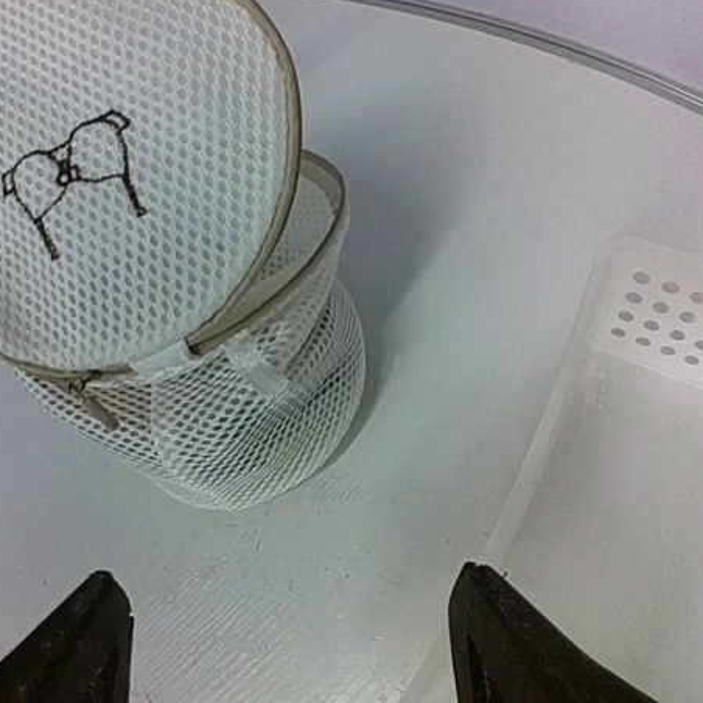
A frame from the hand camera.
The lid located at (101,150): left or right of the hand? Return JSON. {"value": "left"}
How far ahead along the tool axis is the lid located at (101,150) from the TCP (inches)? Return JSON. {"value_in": 4.6}
